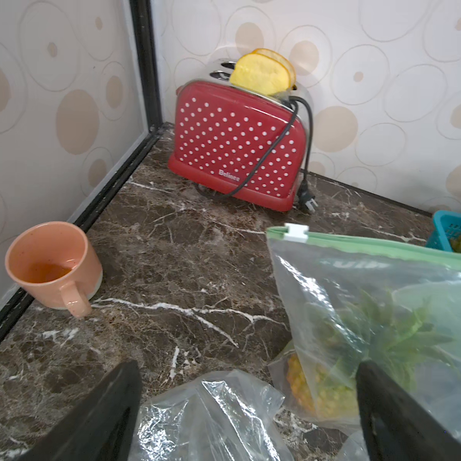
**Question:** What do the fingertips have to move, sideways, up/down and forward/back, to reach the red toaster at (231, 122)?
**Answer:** left 2.3 cm, up 4.3 cm and forward 41.2 cm

